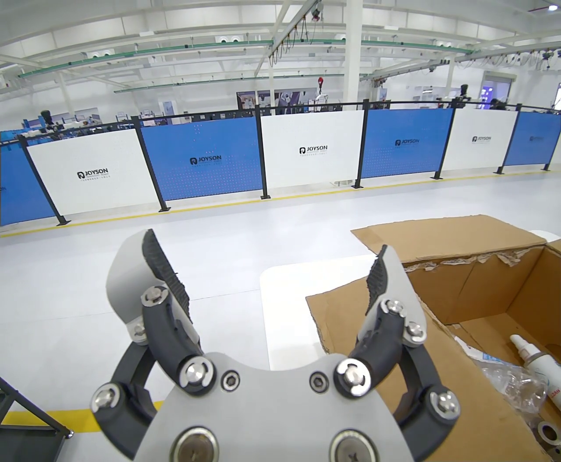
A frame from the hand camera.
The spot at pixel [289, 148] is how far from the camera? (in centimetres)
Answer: 272.1 centimetres.
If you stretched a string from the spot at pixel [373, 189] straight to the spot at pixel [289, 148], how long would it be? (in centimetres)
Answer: 133.9 centimetres.
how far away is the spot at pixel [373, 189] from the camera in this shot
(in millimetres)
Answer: 2979 millimetres.
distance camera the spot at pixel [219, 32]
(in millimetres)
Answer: 6491 millimetres.
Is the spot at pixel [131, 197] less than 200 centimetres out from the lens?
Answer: No.
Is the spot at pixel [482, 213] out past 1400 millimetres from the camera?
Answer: Yes.
